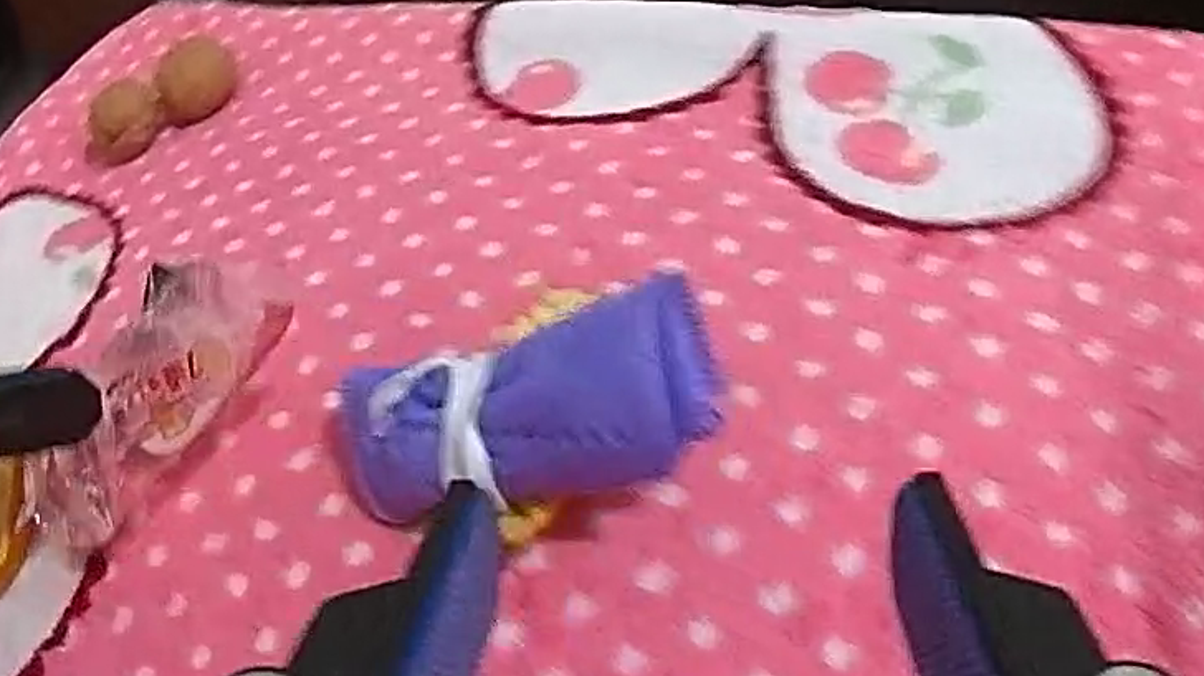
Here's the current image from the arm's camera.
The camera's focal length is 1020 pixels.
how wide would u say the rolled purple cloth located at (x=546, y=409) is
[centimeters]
~3.4cm

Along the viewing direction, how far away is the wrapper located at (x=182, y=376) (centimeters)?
~22.6cm

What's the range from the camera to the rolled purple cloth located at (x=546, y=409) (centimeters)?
~20.0cm

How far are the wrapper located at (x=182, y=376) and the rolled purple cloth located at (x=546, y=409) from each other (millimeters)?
~99mm

